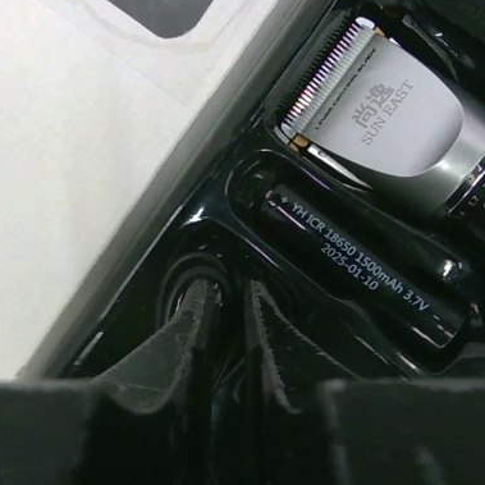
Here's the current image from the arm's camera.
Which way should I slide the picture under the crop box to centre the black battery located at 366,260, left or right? left
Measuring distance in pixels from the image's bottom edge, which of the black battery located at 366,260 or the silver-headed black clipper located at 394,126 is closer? the black battery
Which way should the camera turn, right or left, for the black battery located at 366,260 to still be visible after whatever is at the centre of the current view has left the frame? right
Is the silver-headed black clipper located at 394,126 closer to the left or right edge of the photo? right
